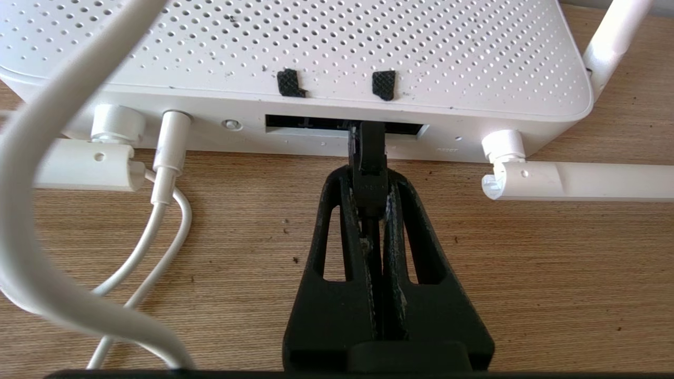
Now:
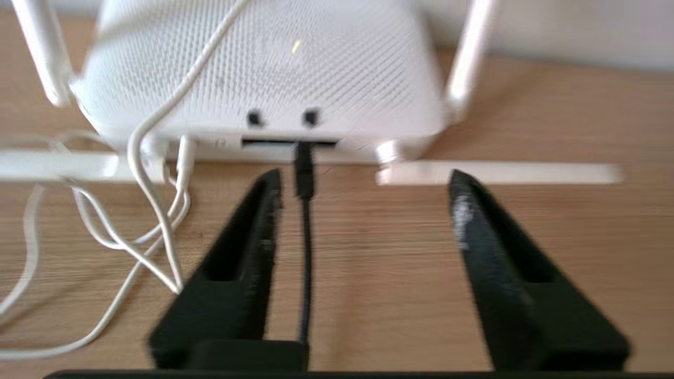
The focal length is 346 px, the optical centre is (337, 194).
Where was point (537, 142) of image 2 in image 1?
out of view
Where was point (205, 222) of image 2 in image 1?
[199, 257]
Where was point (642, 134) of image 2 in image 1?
out of view
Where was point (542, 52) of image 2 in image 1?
out of view
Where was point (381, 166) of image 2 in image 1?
[474, 168]
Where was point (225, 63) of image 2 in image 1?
out of view
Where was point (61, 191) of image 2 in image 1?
out of view
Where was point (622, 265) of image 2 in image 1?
out of view
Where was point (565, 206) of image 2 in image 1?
out of view
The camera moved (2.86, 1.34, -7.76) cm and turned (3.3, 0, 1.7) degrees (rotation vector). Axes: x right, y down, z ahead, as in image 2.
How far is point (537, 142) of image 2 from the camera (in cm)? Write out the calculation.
Match in image 1: out of view, so can't triangulate
Depth ≈ 25.4 cm
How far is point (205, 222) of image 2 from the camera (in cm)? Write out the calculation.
Match in image 1: (199, 257)
Lens distortion: small
With the camera's turn undone = (199, 257) rotated by (-3.3, 0, -1.7) degrees = (200, 282)
Shift in y = 282 − 222 = 60 px
Pixels from centre = 282 − 194 = 88 px
Depth = (focal length × move down − pixels from centre × move ahead) ÷ shift = (346 × 1.34 − 88 × (-7.76)) ÷ 60 = (463.64 − (-682.88)) ÷ 60 = 1146.52 ÷ 60 = 19.1 cm
